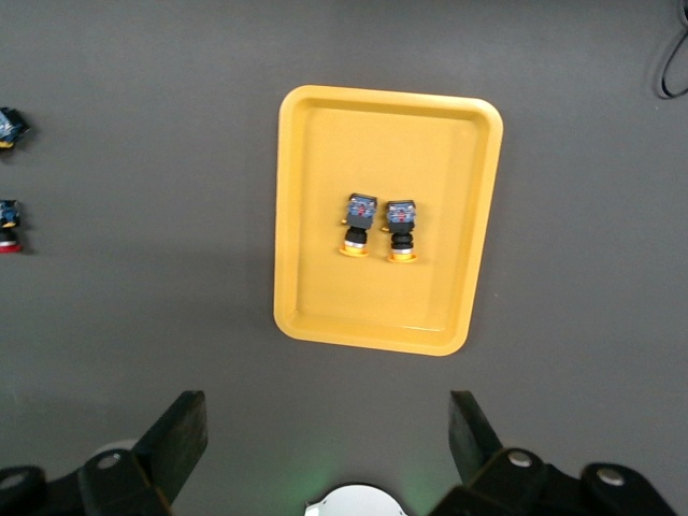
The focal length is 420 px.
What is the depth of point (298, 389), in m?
0.646
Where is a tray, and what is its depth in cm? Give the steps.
Pixel: (312, 214)
Edge pixels: (371, 348), (393, 93)
Apparent size = √((393 − 371)² + (348 − 93)²) = 256 px
Physical size ≈ 33.6 cm
Distance = focal length × physical size ÷ apparent size = 420 × 33.6 ÷ 256 = 55.1 cm
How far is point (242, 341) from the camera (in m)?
0.632
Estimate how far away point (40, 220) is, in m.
0.612
